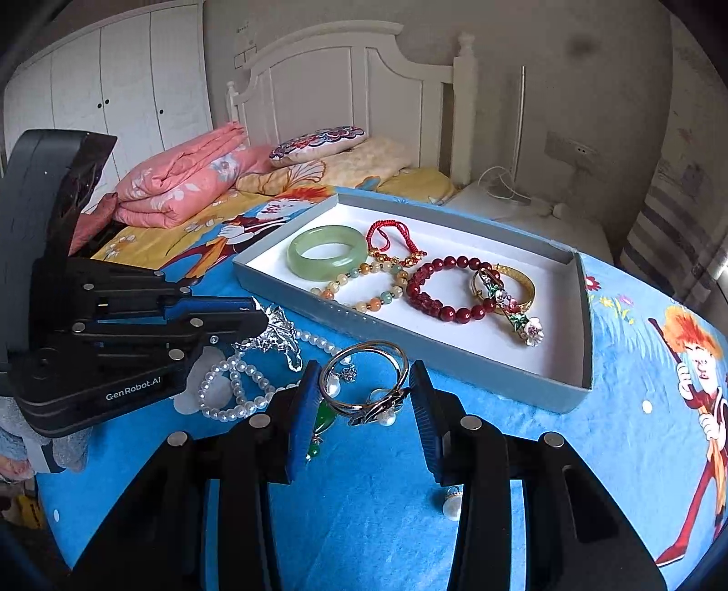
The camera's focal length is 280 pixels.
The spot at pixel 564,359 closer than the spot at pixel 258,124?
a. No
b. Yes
b
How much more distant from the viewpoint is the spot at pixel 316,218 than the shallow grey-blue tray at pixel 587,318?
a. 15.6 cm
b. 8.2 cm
a
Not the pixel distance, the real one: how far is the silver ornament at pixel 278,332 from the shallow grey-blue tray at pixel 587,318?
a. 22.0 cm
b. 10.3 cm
a
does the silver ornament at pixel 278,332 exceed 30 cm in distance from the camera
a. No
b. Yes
a
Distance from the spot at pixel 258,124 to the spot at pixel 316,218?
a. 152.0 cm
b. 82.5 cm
a
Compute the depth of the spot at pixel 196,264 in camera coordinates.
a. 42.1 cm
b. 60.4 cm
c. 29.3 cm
c
